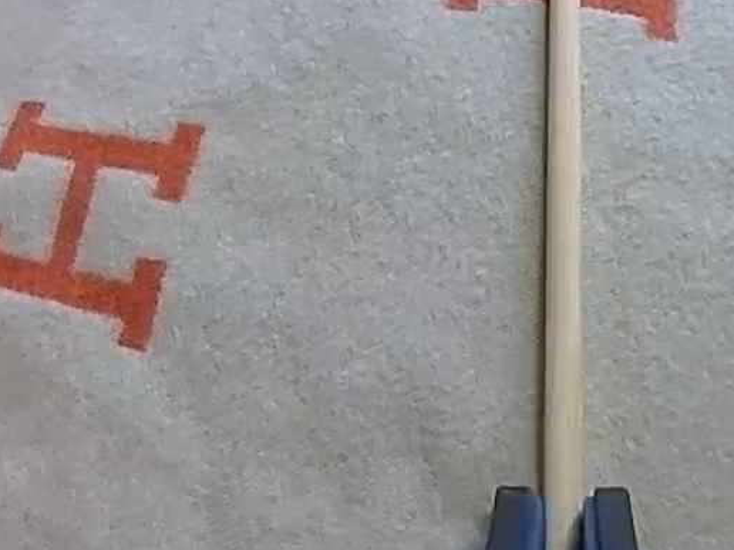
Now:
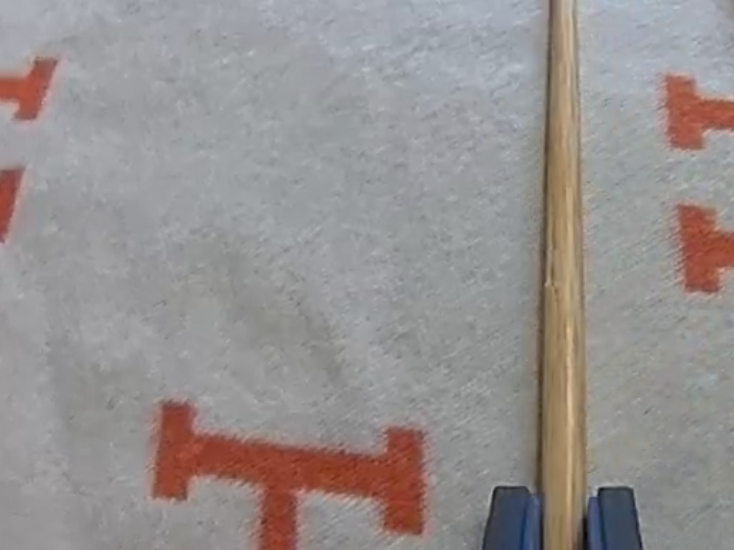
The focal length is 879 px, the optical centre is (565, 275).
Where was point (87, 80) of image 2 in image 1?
[243, 160]
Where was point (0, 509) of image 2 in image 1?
out of view
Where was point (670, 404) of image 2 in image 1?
out of view
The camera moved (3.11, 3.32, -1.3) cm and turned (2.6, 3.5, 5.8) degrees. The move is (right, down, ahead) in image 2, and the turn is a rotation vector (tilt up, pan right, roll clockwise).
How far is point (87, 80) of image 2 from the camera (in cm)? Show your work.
Same point in image 1: (243, 160)
Lens distortion: too large to triangulate
Estimated depth ≈ 16.1 cm
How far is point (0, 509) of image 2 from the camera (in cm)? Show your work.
Same point in image 1: out of view, so can't triangulate
Estimated depth ≈ 12.5 cm
